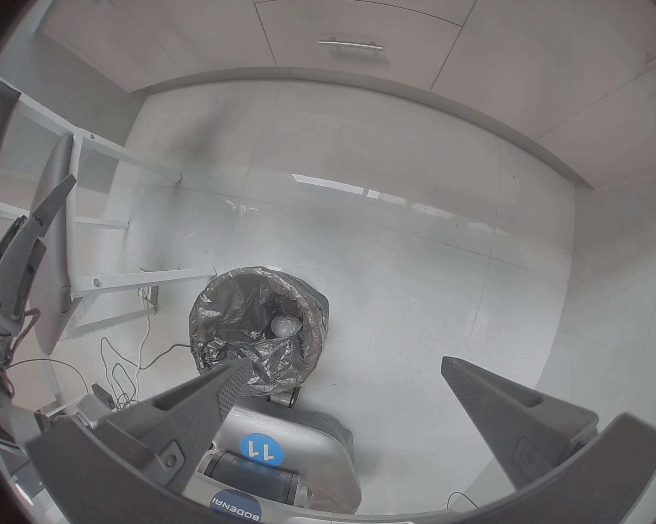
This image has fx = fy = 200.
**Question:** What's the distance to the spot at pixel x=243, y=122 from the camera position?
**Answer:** roughly 575mm

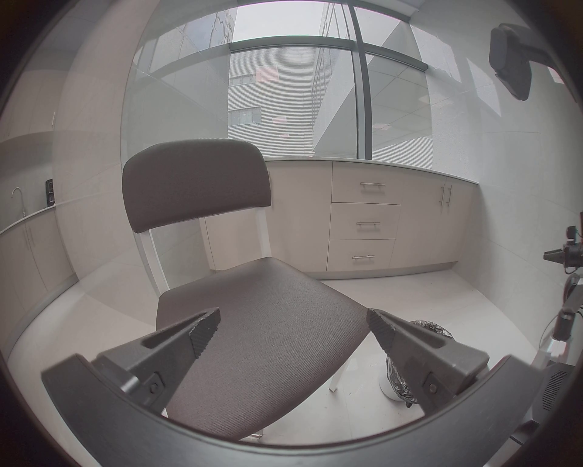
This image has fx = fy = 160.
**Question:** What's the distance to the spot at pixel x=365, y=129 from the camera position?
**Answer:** roughly 1052mm

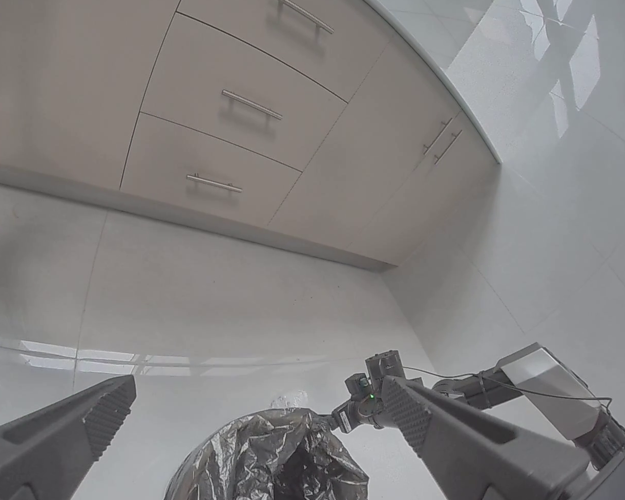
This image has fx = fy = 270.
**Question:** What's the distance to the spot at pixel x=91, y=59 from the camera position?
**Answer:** roughly 327mm

